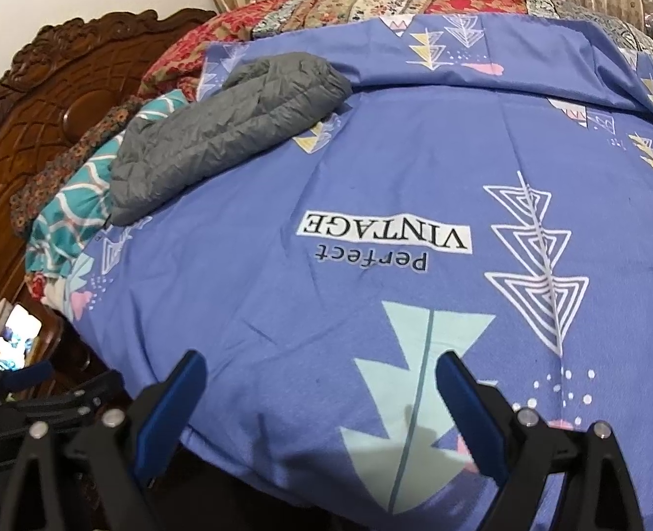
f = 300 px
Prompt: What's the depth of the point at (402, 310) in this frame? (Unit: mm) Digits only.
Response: 227

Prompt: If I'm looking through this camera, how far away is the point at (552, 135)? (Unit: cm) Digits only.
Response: 32.3

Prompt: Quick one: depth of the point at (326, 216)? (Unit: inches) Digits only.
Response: 12.2

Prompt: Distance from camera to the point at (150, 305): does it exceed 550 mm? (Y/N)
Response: N

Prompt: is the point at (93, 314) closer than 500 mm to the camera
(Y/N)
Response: Y

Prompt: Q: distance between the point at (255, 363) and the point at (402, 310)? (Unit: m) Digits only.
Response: 0.119

